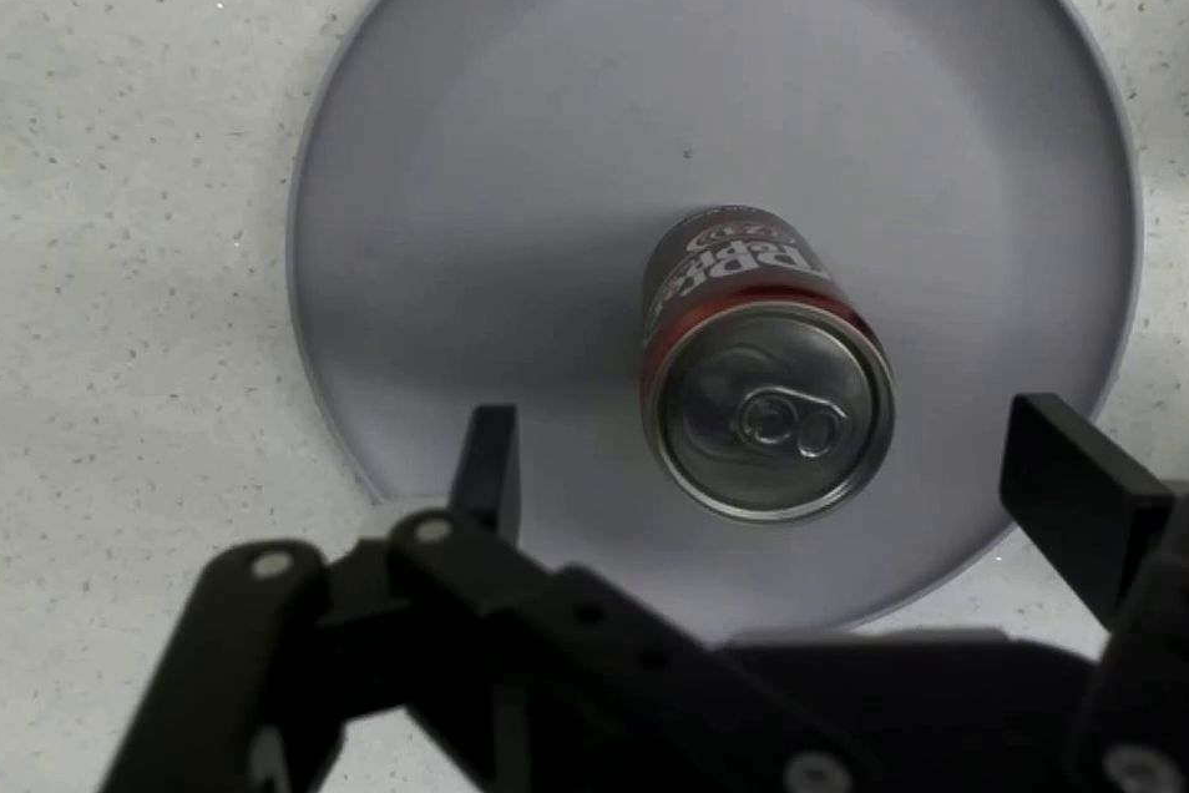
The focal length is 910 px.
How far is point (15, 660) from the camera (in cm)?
36.9
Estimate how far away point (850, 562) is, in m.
0.32
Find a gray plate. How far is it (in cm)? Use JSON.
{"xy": [636, 59], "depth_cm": 27.9}
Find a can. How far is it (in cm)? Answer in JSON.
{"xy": [763, 377], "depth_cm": 19.6}
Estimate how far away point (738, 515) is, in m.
0.21
